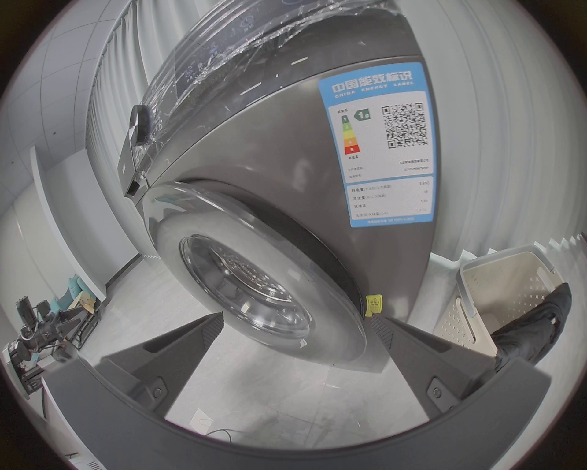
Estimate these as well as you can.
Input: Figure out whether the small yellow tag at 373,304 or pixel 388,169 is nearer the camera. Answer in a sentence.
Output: That's pixel 388,169.
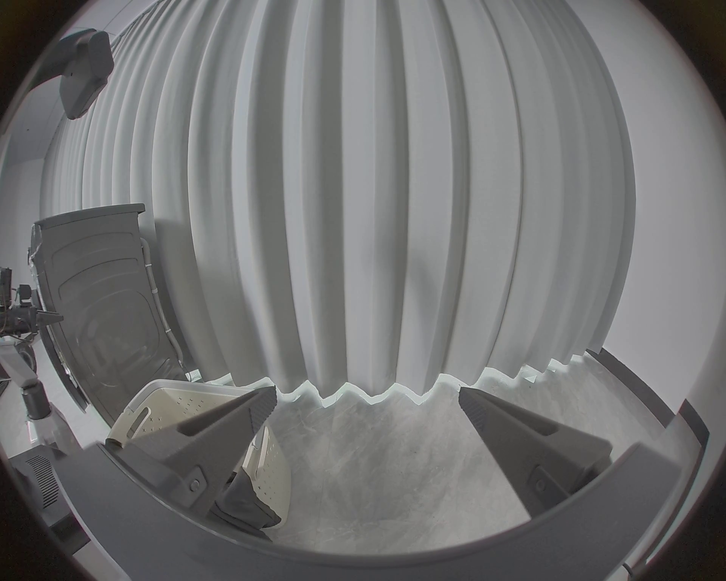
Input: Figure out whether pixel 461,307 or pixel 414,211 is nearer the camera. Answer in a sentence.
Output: That's pixel 414,211.
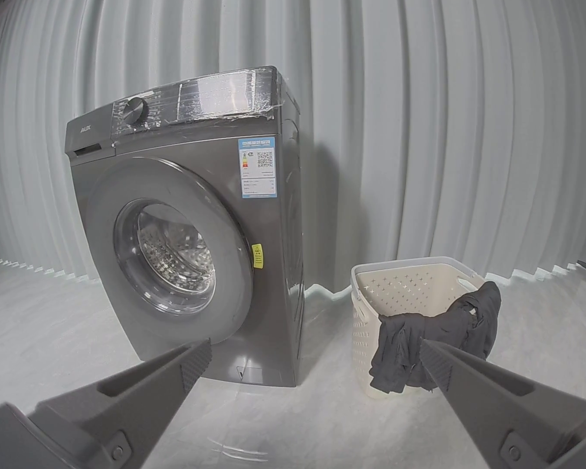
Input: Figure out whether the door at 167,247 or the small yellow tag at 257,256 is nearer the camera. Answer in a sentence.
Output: That's the small yellow tag.
